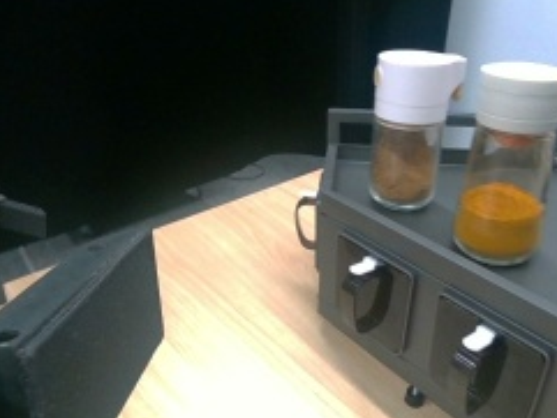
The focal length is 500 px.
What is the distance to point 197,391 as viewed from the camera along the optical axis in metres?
0.473

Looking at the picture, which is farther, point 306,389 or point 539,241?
point 306,389

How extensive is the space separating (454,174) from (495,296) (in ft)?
0.768

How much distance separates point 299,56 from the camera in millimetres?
1795

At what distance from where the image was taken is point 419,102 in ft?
1.334

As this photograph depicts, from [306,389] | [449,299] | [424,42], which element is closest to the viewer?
[449,299]

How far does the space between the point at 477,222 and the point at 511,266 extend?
45 mm

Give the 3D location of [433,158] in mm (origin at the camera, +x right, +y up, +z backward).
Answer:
(138, 45, -435)

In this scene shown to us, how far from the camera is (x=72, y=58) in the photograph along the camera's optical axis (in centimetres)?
138.0

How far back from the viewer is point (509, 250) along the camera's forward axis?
14.20 inches

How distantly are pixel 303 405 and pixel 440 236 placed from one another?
0.194 meters

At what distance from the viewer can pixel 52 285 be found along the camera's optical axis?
79 millimetres

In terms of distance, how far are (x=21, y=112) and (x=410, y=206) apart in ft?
4.009

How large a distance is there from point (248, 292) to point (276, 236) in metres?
0.128

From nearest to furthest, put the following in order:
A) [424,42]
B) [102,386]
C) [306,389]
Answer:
[102,386] → [306,389] → [424,42]

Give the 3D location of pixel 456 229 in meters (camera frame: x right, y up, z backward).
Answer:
(0.144, -0.017, -0.394)

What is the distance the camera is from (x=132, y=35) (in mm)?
1444

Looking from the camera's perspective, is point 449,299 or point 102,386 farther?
point 449,299

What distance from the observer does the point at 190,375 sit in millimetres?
491

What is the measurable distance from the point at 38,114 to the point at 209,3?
0.576 meters

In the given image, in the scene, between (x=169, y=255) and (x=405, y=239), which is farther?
(x=169, y=255)

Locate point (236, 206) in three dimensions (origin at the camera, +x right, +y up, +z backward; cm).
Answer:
(-6.2, 0.3, -79.8)

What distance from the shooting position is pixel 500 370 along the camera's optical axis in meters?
0.339
